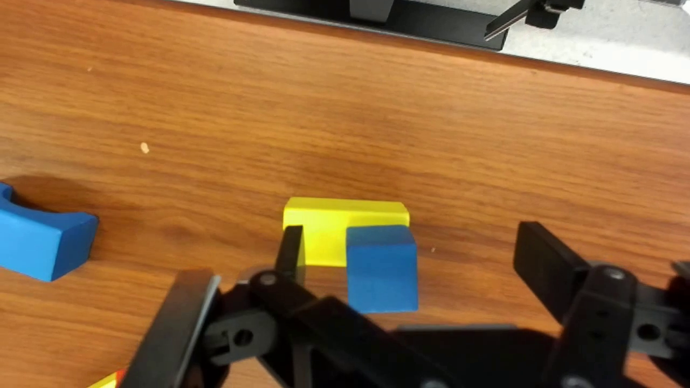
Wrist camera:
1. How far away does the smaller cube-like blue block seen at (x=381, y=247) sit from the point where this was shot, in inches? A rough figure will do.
About 6 inches
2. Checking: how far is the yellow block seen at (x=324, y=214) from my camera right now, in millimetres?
About 189 millimetres
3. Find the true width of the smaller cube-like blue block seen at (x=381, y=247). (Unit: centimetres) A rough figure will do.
About 3 centimetres
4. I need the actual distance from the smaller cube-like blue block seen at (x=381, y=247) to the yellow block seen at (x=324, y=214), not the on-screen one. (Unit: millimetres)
About 39 millimetres
